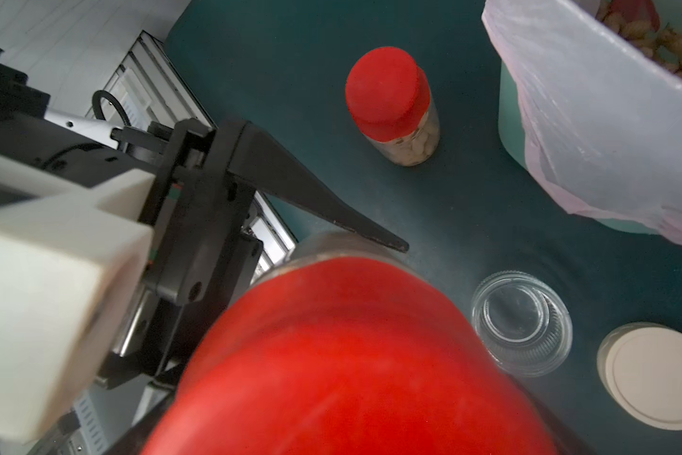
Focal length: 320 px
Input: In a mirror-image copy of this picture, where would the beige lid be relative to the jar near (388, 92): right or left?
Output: left
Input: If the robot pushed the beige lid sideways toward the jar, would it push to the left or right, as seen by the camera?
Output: left
